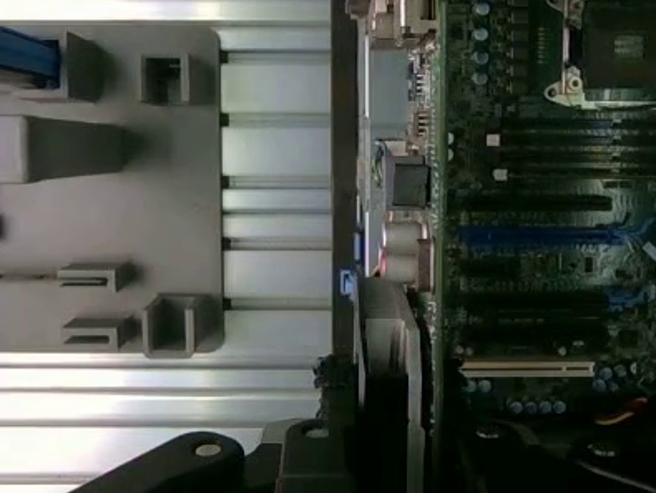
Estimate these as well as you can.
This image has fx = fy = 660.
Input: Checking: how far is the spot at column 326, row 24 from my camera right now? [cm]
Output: About 40.1 cm
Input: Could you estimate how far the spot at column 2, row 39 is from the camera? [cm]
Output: About 31.1 cm
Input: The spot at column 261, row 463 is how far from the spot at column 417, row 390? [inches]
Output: About 1.3 in
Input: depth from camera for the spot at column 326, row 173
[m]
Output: About 0.417 m
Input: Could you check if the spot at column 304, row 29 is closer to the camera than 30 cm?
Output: No
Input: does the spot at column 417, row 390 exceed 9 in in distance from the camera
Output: No
